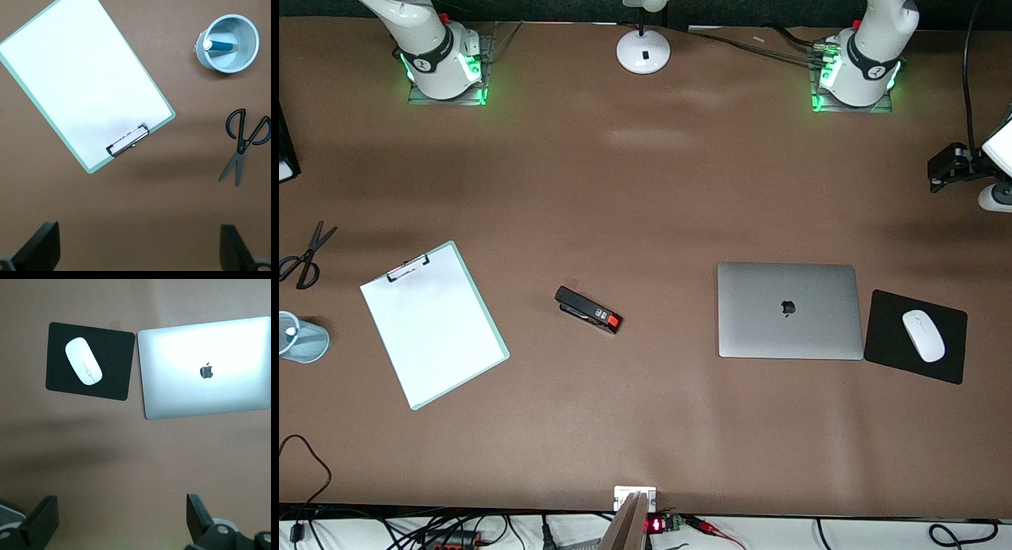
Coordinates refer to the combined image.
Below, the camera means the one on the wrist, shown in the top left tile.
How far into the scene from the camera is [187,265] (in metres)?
0.615

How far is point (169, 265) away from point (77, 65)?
0.478 m

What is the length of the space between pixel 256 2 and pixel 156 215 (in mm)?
473

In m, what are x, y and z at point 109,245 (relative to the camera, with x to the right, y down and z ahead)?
(-0.056, 0.246, 0.620)

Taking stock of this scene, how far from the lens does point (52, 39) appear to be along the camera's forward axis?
535 millimetres

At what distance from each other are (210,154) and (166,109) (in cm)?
13.0

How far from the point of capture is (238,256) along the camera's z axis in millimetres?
113

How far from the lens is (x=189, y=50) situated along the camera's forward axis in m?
0.518

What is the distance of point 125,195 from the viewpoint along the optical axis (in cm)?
59.2

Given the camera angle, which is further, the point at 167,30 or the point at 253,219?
the point at 253,219

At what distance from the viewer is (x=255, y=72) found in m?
0.515

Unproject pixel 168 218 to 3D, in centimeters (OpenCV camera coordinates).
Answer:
(7.2, 18.0, 59.4)

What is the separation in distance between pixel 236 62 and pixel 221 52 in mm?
46

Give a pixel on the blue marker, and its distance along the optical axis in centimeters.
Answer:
(220, 46), 47.5 centimeters

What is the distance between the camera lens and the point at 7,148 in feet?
1.939

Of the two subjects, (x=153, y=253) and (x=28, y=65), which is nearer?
(x=28, y=65)

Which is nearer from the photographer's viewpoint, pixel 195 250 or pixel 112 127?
pixel 112 127

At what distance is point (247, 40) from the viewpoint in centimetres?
44.3
